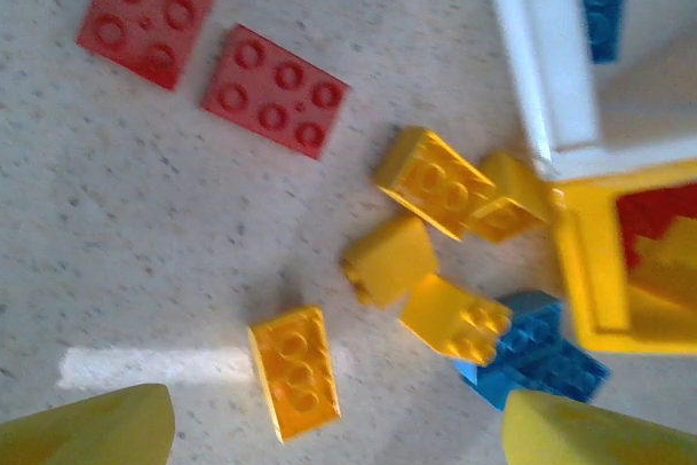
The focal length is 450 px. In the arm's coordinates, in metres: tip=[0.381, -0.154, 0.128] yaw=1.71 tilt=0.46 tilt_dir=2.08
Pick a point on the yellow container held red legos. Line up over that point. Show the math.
Yellow container held red legos: at (651, 215)
Where the gripper would land: (225, 252)
Error right in the image ~ 0.248 m
Error up in the image ~ -0.001 m
Image right, in the arm's axes = (cos(yaw), sin(yaw)) = (cos(1.71), sin(1.71)) = (-0.139, 0.990)
Image up, in the arm's axes = (-sin(yaw), cos(yaw)) = (-0.990, -0.139)
Move = error right * image right + error up * image up = 0.248 * (-0.139, 0.990) + (-0.001) * (-0.990, -0.139) = (-0.033, 0.246) m
New position = tip + move = (0.381, -0.154) + (-0.033, 0.246) = (0.348, 0.092) m
Distance to move = sqrt((-0.033)**2 + 0.246**2) = 0.248 m
Lined up before the move (within 0.02 m)? 0.248 >= 0.02, so no
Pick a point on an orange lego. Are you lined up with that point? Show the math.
Orange lego: at (294, 371)
Where the gripper would land: (225, 252)
Error right in the image ~ 0.023 m
Error up in the image ~ -0.054 m
Image right, in the arm's axes = (cos(yaw), sin(yaw)) = (cos(1.71), sin(1.71)) = (-0.139, 0.990)
Image up, in the arm's axes = (-sin(yaw), cos(yaw)) = (-0.990, -0.139)
Move = error right * image right + error up * image up = 0.023 * (-0.139, 0.990) + (-0.054) * (-0.990, -0.139) = (0.050, 0.030) m
New position = tip + move = (0.381, -0.154) + (0.050, 0.030) = (0.431, -0.124) m
Distance to move = sqrt(0.050**2 + 0.030**2) = 0.058 m
Lined up (within 0.02 m)? 0.058 >= 0.02, so no
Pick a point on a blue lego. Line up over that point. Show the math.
Blue lego: at (603, 13)
Where the gripper would land: (225, 252)
Error right in the image ~ 0.172 m
Error up in the image ~ 0.101 m
Image right, in the arm's axes = (cos(yaw), sin(yaw)) = (cos(1.71), sin(1.71)) = (-0.139, 0.990)
Image up, in the arm's axes = (-sin(yaw), cos(yaw)) = (-0.990, -0.139)
Move = error right * image right + error up * image up = 0.172 * (-0.139, 0.990) + 0.101 * (-0.990, -0.139) = (-0.124, 0.156) m
New position = tip + move = (0.381, -0.154) + (-0.124, 0.156) = (0.257, 0.002) m
Distance to move = sqrt((-0.124)**2 + 0.156**2) = 0.199 m
Lined up before the move (within 0.02 m)? 0.199 >= 0.02, so no
